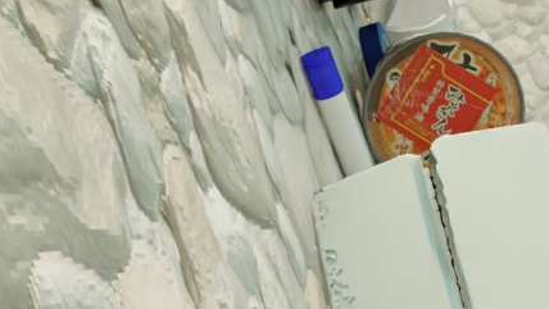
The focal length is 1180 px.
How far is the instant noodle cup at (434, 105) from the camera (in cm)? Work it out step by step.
Opposite edges: (365, 123), (517, 76)
Real size ≈ 12.7 cm
Size in the image = √((517 − 365)² + (123 − 76)²) = 159 px
Distance from the camera = focal length × real size ÷ size in the image = 1180 × 12.7 ÷ 159 = 94.3 cm
